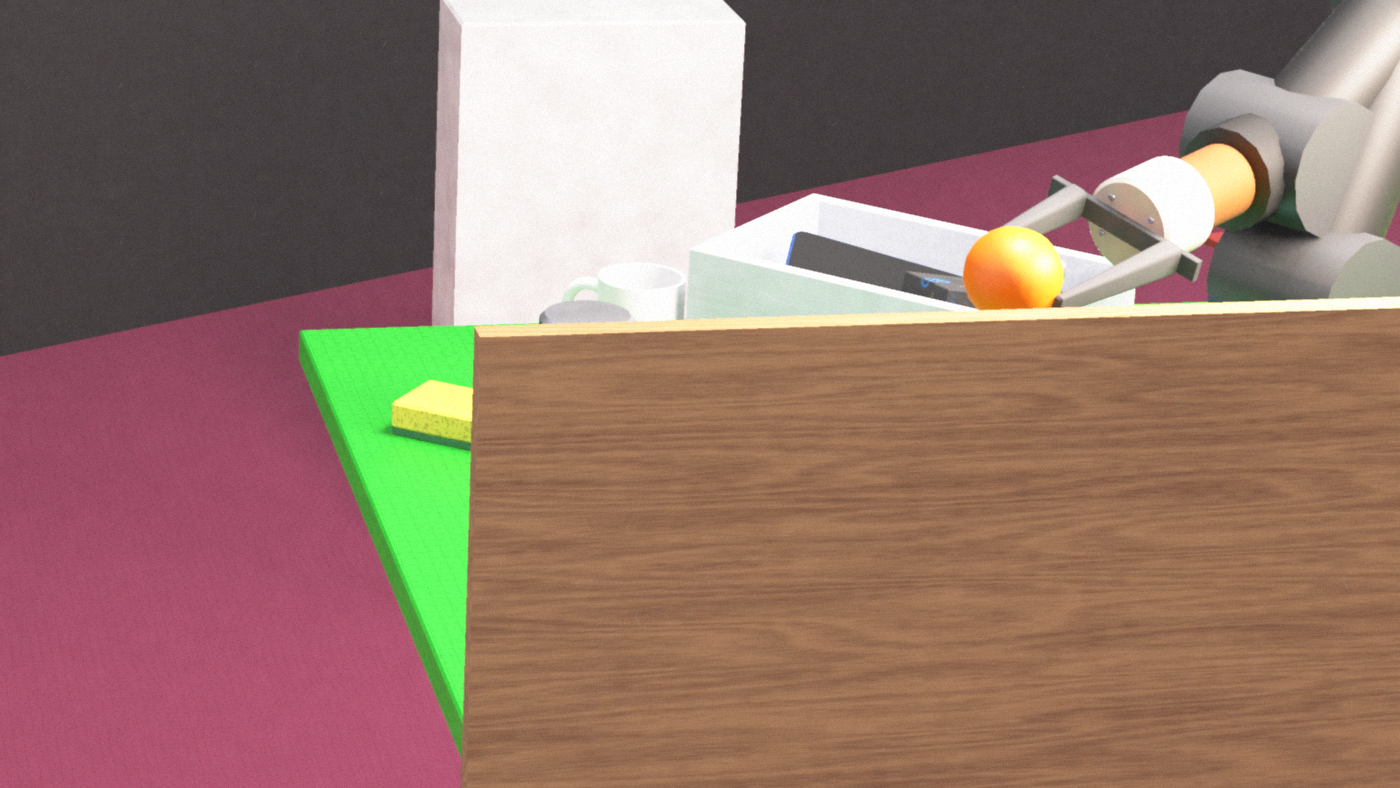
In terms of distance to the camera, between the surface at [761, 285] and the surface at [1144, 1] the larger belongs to the surface at [1144, 1].
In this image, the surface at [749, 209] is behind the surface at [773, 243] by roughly 3.66 metres.
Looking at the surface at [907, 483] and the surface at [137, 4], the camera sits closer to the surface at [907, 483].
